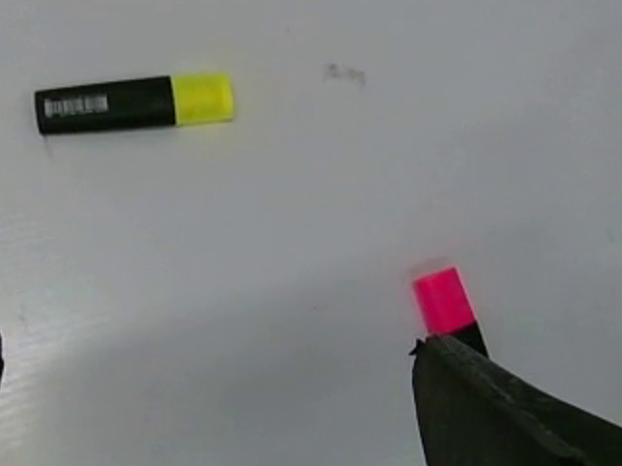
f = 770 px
The z-distance from the camera to the spot at pixel (605, 28) is 51.0cm.
In camera coordinates, the spot at pixel (432, 364) has a depth of 13.9cm.
The photo places the spot at pixel (621, 237) at a depth of 48.3cm.
